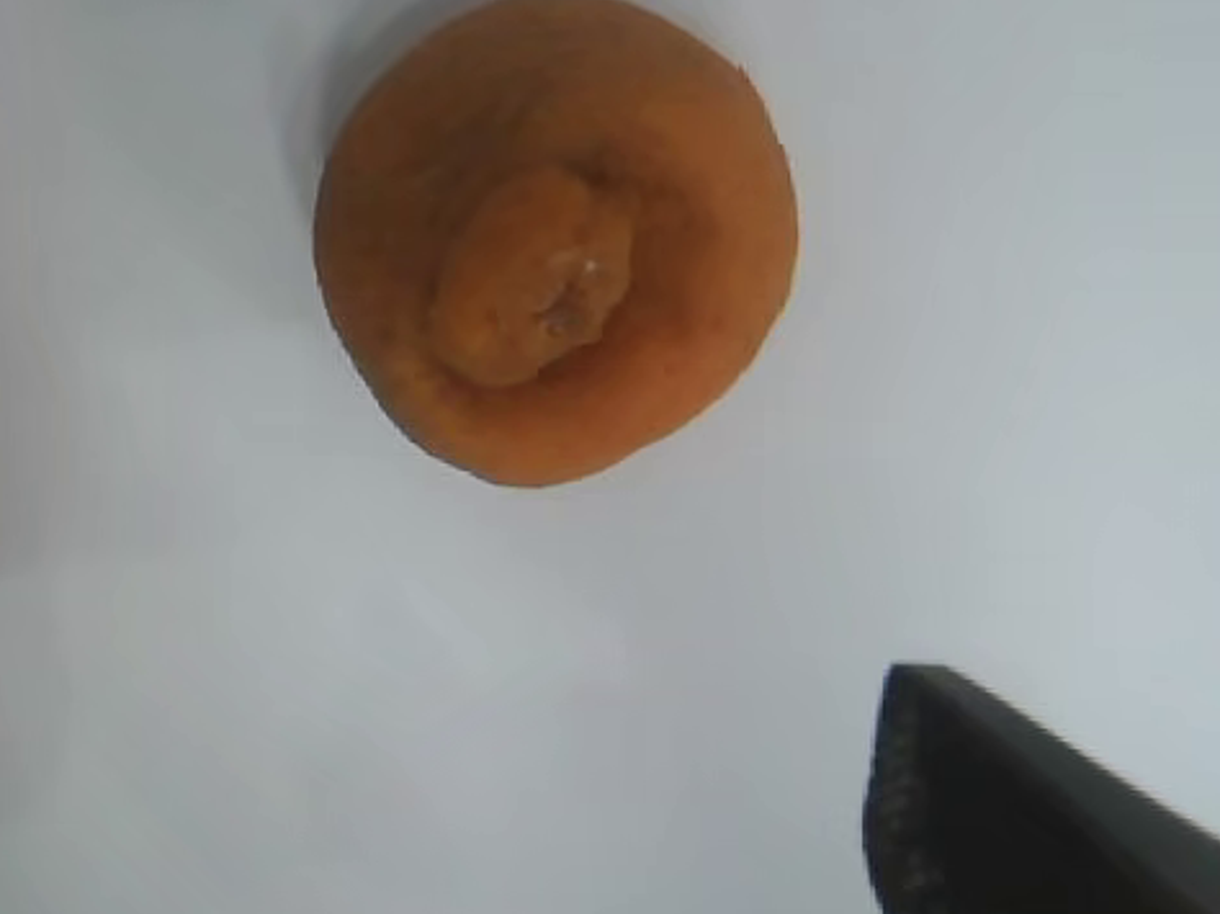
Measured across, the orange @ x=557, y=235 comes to 81 millimeters.
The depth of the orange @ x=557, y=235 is 193 millimeters.
